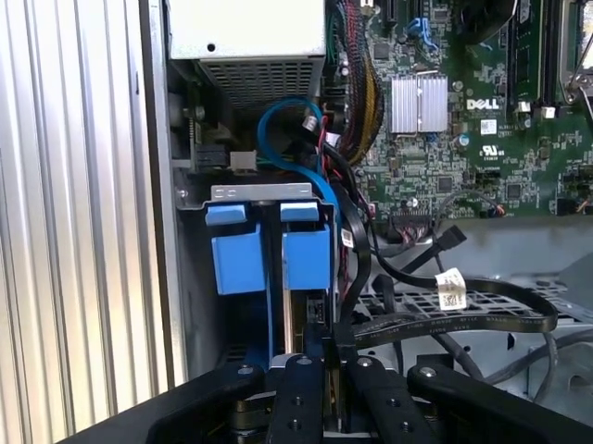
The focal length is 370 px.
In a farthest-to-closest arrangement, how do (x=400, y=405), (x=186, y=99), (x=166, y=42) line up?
(x=186, y=99) > (x=166, y=42) > (x=400, y=405)

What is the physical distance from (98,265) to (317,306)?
9.16 inches

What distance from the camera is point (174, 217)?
149 millimetres

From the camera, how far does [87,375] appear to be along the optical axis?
0.325 meters

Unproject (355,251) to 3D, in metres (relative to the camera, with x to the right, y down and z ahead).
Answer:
(0.033, 0.014, 0.206)

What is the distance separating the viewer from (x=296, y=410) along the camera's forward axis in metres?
0.084

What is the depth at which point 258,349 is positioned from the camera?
10.28 inches

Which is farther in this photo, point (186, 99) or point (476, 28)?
point (476, 28)

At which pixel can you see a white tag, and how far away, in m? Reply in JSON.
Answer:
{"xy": [451, 287], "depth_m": 0.200}

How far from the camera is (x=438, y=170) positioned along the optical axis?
29.5 centimetres

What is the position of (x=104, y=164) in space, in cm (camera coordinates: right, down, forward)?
(-16.4, -5.3, 30.9)

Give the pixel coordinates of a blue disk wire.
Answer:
[262,139]

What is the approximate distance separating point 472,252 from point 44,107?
0.383 m

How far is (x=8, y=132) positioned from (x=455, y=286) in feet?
1.185

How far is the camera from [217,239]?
0.160 m

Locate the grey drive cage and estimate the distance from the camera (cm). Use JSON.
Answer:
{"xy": [264, 192], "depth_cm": 15.9}

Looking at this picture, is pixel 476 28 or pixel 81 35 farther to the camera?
pixel 81 35

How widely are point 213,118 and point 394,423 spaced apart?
0.157m

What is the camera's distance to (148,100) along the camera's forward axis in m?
0.141

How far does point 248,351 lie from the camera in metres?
0.259
